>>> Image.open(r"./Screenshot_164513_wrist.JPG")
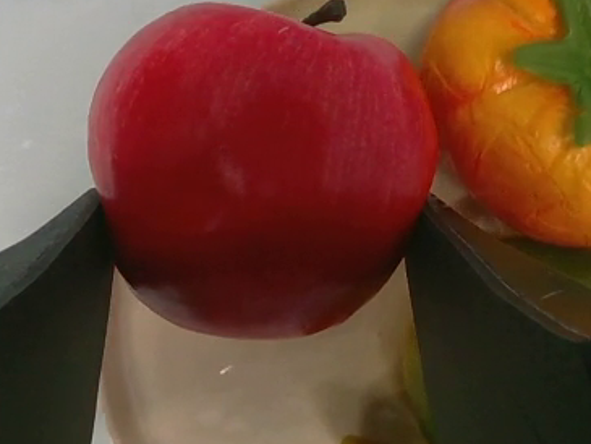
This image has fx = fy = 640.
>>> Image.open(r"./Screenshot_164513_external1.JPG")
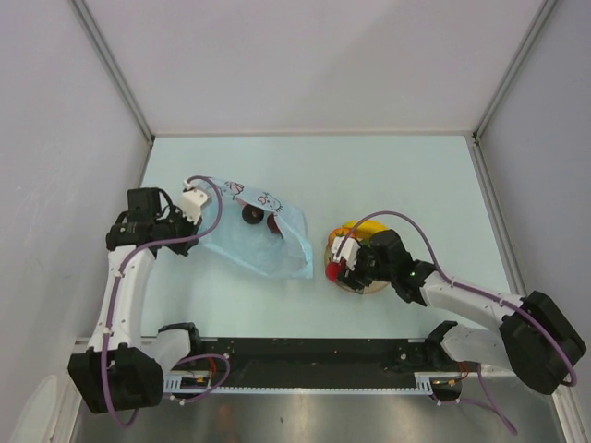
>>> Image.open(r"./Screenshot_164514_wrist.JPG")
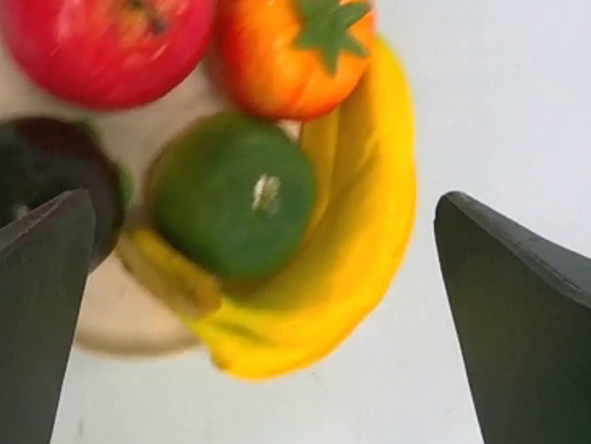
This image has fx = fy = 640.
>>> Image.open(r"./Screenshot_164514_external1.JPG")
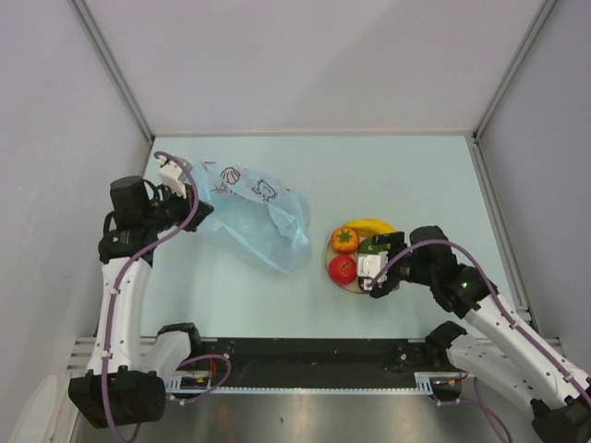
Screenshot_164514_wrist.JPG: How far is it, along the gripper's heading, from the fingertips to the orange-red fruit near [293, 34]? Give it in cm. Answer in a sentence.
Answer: Projected onto the approach axis, the distance from the fingertips to the orange-red fruit near [293, 34] comes to 11.0 cm.
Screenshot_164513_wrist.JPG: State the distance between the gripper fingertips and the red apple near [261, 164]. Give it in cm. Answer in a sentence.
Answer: The separation between the fingertips and the red apple near [261, 164] measures 4.0 cm.
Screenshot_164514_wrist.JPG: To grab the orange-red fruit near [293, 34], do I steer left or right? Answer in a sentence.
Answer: For alignment with the orange-red fruit near [293, 34], the direction of travel is right.
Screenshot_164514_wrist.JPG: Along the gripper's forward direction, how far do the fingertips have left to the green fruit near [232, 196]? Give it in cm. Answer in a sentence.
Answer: Along where the gripper points, the separation between its tips and the green fruit near [232, 196] is 5.7 cm.
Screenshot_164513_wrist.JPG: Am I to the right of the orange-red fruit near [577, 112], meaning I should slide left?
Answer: no
